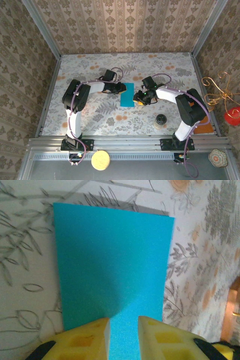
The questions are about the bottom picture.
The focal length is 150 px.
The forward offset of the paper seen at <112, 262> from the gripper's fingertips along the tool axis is 0.010 meters.
